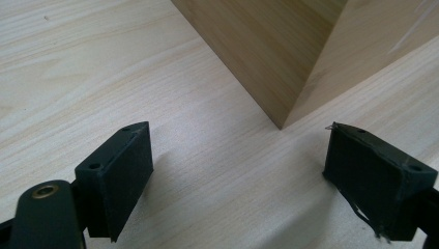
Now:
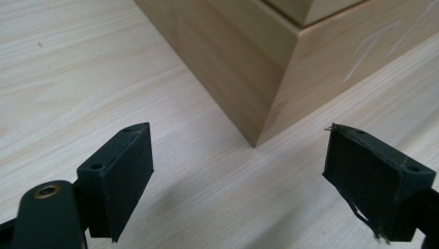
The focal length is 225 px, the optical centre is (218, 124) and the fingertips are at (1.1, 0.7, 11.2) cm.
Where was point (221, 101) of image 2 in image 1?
[242, 76]
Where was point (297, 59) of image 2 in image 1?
[349, 12]
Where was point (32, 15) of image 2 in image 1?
out of view
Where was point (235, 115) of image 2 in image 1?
[259, 92]
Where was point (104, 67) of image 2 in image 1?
[113, 41]
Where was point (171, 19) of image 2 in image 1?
out of view
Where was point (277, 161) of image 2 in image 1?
[308, 144]
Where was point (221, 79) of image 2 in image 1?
[243, 50]
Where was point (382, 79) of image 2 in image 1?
[434, 52]
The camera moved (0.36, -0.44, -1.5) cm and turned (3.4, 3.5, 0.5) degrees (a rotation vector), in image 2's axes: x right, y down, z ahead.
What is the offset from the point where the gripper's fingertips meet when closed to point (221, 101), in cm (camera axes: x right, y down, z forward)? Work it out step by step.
Match in image 1: (242, 76)
Lens distortion: small
Without the rotation = (242, 76) rotated by (-3.4, -3.5, -0.5) degrees = (228, 90)
Shift in y = 90 - 101 = -11 px
Pixels from centre = 90 - 124 = -34 px
Depth = (focal length * move down - pixels from centre * move ahead) / shift = (225 * (-0.44) - (-34) * (-1.5)) / (-11) = (-99 - 51) / (-11) = -150 / (-11) = 13.6 cm
Right of the camera = (x - centre x) * depth / focal length = (221 - 218) * 13.6 / 225 = 0.2 cm
Down from the camera = (y - centre y) * depth / focal length = (101 - 124) * 13.6 / 225 = -1.4 cm
From the fingertips = (right, down, depth) - fingertips = (0.2, -1.4, 13.6) - (1.1, 0.7, 11.2) = (-0.9, -2.1, 2.4) cm
Would the fingertips close on that exact spot? no
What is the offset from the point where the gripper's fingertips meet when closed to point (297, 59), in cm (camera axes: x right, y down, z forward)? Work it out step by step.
Match in image 1: (349, 12)
Lens distortion: small
Without the rotation = (349, 12) rotated by (-3.4, -3.5, -0.5) degrees = (327, 30)
Shift in x = 327 - 297 = 30 px
Pixels from centre = 327 - 218 = 109 px
Depth = (focal length * move right - pixels from centre * move ahead) / shift = (225 * 0.36 - 109 * (-1.5)) / 30 = (81 - (-163.5)) / 30 = 244.5 / 30 = 8.2 cm
Right of the camera = (x - centre x) * depth / focal length = (297 - 218) * 8.2 / 225 = 2.9 cm
Down from the camera = (y - centre y) * depth / focal length = (59 - 124) * 8.2 / 225 = -2.4 cm
From the fingertips = (right, down, depth) - fingertips = (2.9, -2.4, 8.2) - (1.1, 0.7, 11.2) = (1.8, -3.1, -3.0) cm
Would the fingertips close on that exact spot? no
